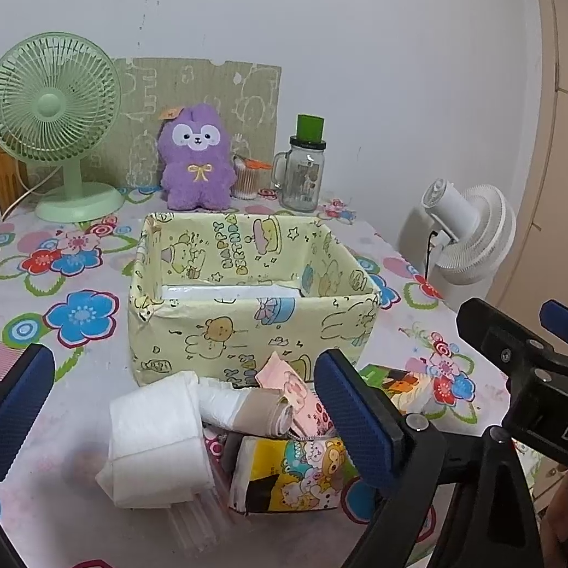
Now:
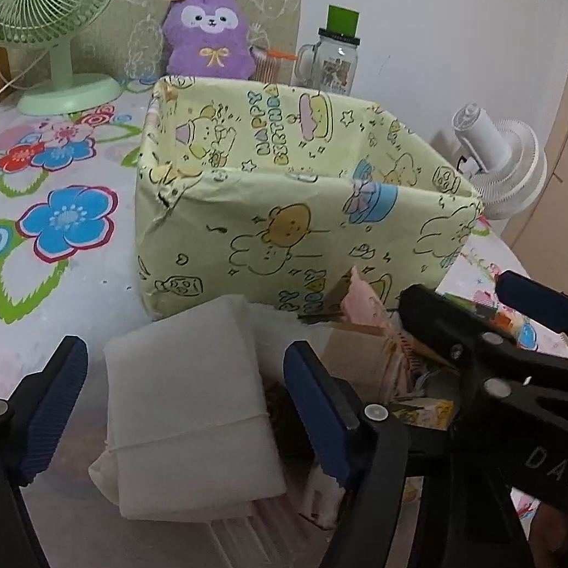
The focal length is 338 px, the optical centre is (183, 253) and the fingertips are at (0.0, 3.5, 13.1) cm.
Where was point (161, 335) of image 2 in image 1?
[142, 394]
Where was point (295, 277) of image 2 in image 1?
[232, 360]
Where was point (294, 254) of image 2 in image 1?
[228, 345]
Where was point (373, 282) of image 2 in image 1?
[293, 361]
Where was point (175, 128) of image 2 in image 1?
[160, 251]
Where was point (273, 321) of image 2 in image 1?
[212, 387]
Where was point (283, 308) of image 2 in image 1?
[229, 380]
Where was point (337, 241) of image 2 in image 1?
[256, 336]
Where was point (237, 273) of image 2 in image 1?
[192, 358]
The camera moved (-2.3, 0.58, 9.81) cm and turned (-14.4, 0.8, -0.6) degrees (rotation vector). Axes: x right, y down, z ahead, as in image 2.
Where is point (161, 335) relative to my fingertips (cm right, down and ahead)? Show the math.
In image 1: (142, 394)
Lens distortion: too large to triangulate
Estimated depth ≈ 13.9 cm
Right of the camera = (x - centre x) · depth / focal length = (161 - 183) · 13.9 / 338 = -0.9 cm
Down from the camera = (y - centre y) · depth / focal length = (335 - 253) · 13.9 / 338 = 3.4 cm
From the fingertips = (right, down, depth) - fingertips = (-0.9, 3.4, 13.9) - (0.0, 3.5, 13.1) = (-0.9, -0.1, 0.8) cm
Between the fingers? maybe
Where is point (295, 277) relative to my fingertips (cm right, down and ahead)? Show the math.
In image 1: (232, 360)
Lens distortion: small
Without the rotation = (232, 360) rotated by (14.4, -0.8, 0.6) degrees = (224, 272)
Shift in x = 224 - 295 = -71 px
Pixels from centre = 224 - 183 = 41 px
Depth = (focal length · move right - pixels from centre · move ahead) / shift = (338 · (-2.3) - 41 · 9.81) / (-71) = (-777.4 - 402.21) / (-71) = -1179.61 / (-71) = 16.6 cm
Right of the camera ≈ 5.8 cm
Down from the camera ≈ 1.2 cm
From the fingertips = (right, down, depth) - fingertips = (5.8, 1.2, 16.6) - (0.0, 3.5, 13.1) = (5.8, -2.3, 3.5) cm
Between the fingers? no
